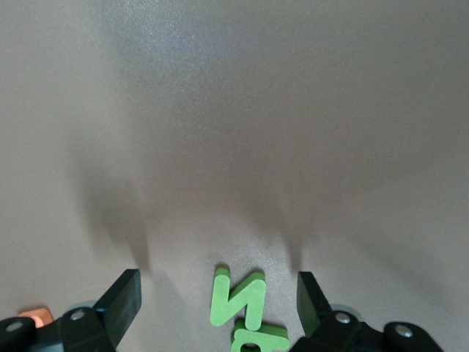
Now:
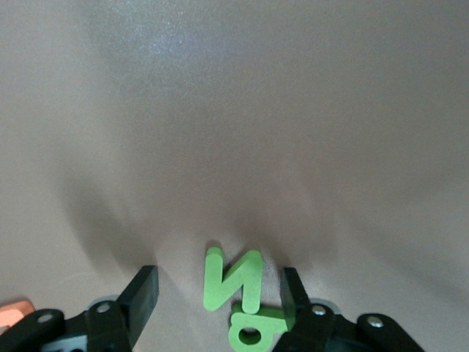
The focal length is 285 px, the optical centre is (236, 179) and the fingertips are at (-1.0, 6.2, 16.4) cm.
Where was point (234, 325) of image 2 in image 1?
[236, 340]
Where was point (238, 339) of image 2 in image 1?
out of view
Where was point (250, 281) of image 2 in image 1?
[253, 301]
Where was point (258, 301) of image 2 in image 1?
[260, 319]
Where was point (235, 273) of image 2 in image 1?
[240, 293]
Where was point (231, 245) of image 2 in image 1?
[238, 267]
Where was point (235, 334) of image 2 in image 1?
[237, 348]
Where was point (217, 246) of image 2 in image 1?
[225, 267]
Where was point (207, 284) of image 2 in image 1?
[215, 302]
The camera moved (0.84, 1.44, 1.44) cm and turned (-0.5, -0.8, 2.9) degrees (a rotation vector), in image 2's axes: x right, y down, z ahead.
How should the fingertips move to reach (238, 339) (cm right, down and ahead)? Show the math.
In image 1: out of view, so can't triangulate
Depth by eye ≈ 15.0 cm
Right of the camera = (x - centre x) * depth / focal length = (238 - 236) * 15.0 / 285 = 0.1 cm
Down from the camera = (y - centre y) * depth / focal length = (339 - 179) * 15.0 / 285 = 8.4 cm
Offset = (right, down, depth) - fingertips = (0.1, 8.4, 15.0) - (-1.0, 6.2, 16.4) = (1.1, 2.2, -1.4) cm
Would closing now pinch that exact spot? no
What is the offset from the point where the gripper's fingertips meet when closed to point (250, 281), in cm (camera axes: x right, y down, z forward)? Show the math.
In image 1: (253, 301)
Lens distortion: small
With the camera's turn undone = (253, 301) rotated by (0.5, 0.8, -2.9) degrees = (263, 297)
Disparity in y = 297 - 281 = 16 px
Pixels from centre = 297 - 179 = 118 px
Depth = (focal length * move down - pixels from centre * move ahead) / disparity = (285 * 1.44 - 118 * 1.44) / 16 = (410.4 - 169.92) / 16 = 240.48 / 16 = 15.0 cm
Right of the camera = (x - centre x) * depth / focal length = (250 - 236) * 15.0 / 285 = 0.7 cm
Down from the camera = (y - centre y) * depth / focal length = (281 - 179) * 15.0 / 285 = 5.4 cm
Offset = (right, down, depth) - fingertips = (0.7, 5.4, 15.0) - (-1.0, 6.2, 16.4) = (1.7, -0.8, -1.4) cm
Would closing now pinch that exact spot? yes
